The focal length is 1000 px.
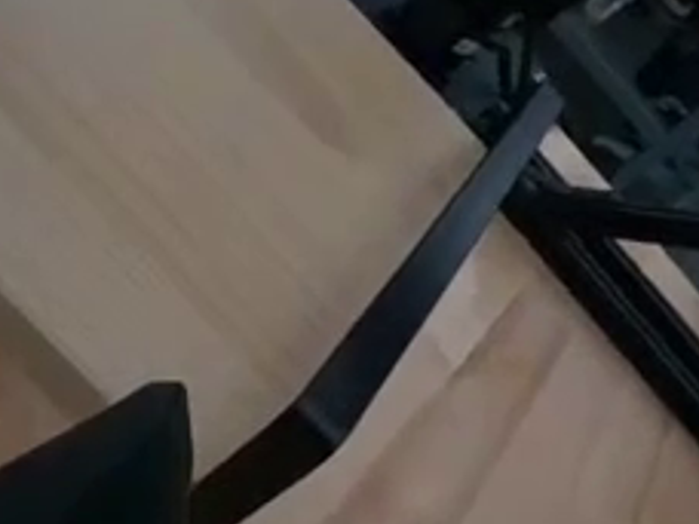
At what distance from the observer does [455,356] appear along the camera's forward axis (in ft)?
1.768

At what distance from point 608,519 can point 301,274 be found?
0.370m

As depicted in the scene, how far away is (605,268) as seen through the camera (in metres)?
0.698

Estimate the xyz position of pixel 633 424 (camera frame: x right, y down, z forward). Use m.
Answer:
(0.182, 0.104, 0.628)

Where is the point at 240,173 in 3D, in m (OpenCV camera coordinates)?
(-0.027, -0.022, 0.248)

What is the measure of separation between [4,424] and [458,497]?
22.2 cm

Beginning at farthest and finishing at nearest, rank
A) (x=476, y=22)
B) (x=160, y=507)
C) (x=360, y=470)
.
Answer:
(x=476, y=22) > (x=360, y=470) > (x=160, y=507)

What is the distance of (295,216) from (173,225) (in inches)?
1.60

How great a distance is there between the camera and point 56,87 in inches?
8.73

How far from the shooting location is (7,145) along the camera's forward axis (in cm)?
20.3

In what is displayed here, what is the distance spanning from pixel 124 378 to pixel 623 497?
0.448 m

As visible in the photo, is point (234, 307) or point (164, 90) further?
point (164, 90)

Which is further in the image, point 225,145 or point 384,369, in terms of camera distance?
point 225,145

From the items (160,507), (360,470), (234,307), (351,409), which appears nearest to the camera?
(160,507)

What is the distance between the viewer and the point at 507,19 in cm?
64.0

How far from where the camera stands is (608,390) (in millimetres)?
630

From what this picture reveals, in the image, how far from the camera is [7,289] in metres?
0.183

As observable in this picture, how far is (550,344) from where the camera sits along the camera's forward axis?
2.020ft

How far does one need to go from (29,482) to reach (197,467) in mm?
111

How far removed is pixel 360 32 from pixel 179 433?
0.255 m

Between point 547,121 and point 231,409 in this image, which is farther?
point 547,121

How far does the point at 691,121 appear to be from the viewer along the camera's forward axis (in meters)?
2.816

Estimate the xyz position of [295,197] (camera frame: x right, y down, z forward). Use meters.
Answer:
(-0.013, -0.017, 0.258)
